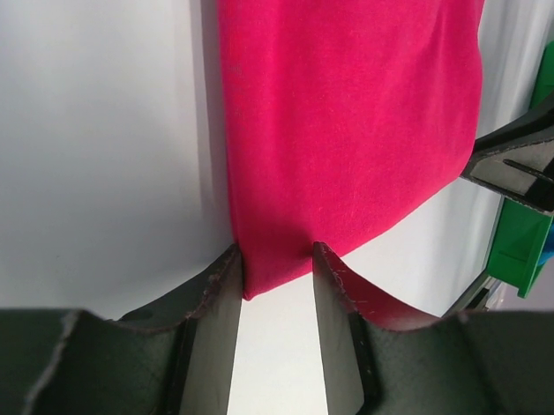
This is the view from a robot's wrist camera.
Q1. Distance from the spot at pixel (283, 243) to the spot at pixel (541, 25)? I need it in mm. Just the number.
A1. 439

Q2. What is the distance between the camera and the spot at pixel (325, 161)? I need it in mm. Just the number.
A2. 158

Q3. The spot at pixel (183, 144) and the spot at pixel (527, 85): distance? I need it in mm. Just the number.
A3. 471

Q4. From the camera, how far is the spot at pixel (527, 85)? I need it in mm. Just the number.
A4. 420

